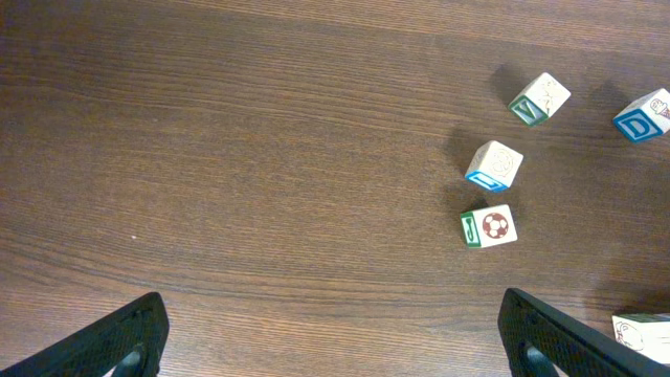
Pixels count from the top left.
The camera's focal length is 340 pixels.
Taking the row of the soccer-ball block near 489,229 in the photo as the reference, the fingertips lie below it.
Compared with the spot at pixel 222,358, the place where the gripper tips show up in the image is higher.
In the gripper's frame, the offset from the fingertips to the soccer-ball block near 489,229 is 12.4 cm right, 7.7 cm down and 16.0 cm forward.
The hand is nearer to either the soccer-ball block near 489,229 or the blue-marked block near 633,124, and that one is the soccer-ball block.
